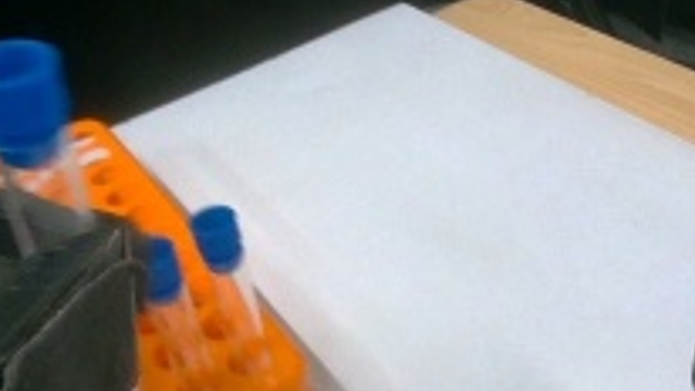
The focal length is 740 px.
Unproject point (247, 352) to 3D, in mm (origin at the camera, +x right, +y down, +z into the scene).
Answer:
(-38, 59, 274)

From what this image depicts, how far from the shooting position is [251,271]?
1.283 ft

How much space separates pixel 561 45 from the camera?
57.5 cm

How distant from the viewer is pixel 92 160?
1.330 ft

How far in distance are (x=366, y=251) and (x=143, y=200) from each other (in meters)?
0.118

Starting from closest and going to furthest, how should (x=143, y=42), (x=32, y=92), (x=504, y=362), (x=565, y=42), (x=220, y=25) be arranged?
(x=32, y=92) < (x=504, y=362) < (x=565, y=42) < (x=143, y=42) < (x=220, y=25)

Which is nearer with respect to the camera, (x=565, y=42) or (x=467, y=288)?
(x=467, y=288)

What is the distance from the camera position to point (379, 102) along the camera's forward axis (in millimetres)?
504

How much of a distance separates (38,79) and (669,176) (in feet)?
1.204

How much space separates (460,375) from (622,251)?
11.3 cm

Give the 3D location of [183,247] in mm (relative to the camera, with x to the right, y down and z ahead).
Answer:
(-75, 24, 335)

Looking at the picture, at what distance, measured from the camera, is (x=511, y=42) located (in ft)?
1.928

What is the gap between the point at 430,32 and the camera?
576mm

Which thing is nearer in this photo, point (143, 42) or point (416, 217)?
point (416, 217)

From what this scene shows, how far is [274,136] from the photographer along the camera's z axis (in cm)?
48.8

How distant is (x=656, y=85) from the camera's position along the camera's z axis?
516 mm

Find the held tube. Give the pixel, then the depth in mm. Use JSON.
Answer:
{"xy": [21, 146], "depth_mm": 129}

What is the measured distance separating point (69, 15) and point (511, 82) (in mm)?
718
